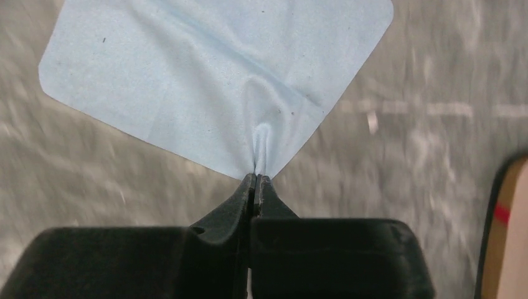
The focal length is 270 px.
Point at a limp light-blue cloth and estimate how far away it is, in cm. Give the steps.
Location: (216, 77)
Endpoints: (43, 89), (344, 89)
Apparent size = 344 - 43 = 301 px
Physical size: about 15.3 cm
Depth = focal length * physical size / apparent size = 270 * 15.3 / 301 = 13.7 cm
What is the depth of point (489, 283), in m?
0.175
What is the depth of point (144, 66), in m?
0.133
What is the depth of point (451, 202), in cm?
17.3
